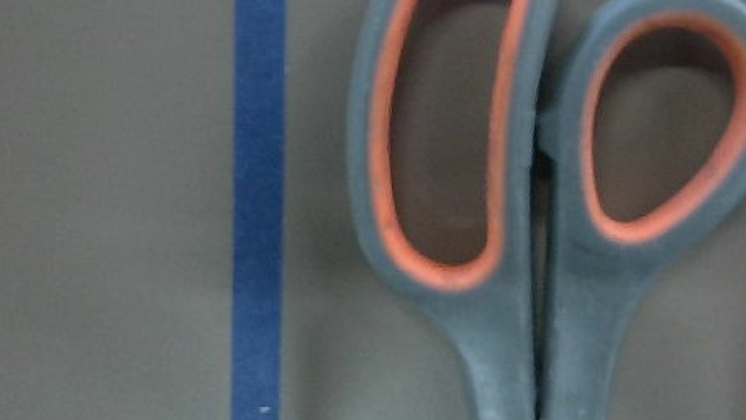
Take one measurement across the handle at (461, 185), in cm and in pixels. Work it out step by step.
Real size ≈ 3.5 cm
Edge pixels: (349, 180), (529, 189)
Size in pixels = √((529 - 349)² + (189 - 180)²) = 180 px
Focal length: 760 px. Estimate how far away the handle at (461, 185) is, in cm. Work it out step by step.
Distance from the camera = focal length × real size / size in pixels = 760 × 3.5 / 180 = 14.8 cm
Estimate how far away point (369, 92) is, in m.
0.145
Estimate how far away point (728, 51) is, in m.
0.142
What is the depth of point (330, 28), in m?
0.148
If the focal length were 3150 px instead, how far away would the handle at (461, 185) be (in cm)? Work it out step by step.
Distance from the camera = focal length × real size / size in pixels = 3150 × 3.5 / 180 = 61.2 cm
